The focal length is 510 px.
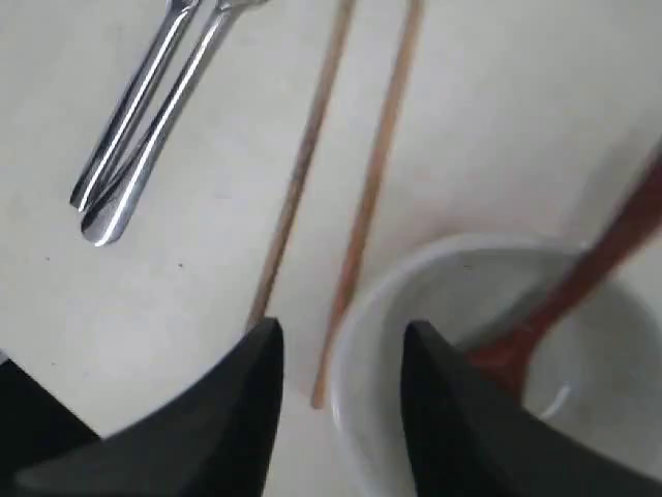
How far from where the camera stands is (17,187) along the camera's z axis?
251 mm

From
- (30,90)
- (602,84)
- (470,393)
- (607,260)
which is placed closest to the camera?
(470,393)

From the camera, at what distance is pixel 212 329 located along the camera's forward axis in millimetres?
248

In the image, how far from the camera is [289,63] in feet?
0.747

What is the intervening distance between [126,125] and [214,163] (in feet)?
0.147

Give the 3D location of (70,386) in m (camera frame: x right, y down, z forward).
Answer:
(-0.132, 0.081, 0.263)

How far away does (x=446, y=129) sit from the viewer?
8.79 inches

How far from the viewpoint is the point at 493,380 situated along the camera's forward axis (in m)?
0.201

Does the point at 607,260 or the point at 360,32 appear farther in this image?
the point at 360,32

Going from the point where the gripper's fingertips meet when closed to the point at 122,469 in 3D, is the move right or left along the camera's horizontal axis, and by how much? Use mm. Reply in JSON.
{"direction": "left", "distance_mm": 26}

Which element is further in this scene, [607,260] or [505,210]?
[505,210]

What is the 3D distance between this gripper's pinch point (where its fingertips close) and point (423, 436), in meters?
0.027

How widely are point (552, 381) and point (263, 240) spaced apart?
0.472ft

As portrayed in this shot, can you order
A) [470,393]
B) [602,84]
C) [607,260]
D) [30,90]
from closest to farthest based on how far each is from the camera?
[470,393] < [607,260] < [602,84] < [30,90]

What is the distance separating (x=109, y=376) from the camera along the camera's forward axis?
0.851ft

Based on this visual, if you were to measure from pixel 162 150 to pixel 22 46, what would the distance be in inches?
3.26

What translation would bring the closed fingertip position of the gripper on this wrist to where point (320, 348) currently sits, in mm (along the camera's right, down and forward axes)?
(-6, 24, 123)

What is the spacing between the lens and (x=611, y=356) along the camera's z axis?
8.06 inches

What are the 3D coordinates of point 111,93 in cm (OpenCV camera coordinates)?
(-10.2, -6.2, 23.9)

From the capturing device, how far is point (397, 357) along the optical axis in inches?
9.13

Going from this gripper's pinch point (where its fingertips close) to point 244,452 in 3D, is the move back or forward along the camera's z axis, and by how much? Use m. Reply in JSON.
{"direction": "back", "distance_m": 0.035}

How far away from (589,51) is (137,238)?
21.7 centimetres

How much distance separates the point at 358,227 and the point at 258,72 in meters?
0.083

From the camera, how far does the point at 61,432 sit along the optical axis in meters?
0.274

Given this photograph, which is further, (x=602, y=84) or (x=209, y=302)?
(x=209, y=302)

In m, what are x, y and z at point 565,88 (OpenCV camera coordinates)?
(0.099, -0.058, 0.215)

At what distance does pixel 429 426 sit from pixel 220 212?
0.167 meters
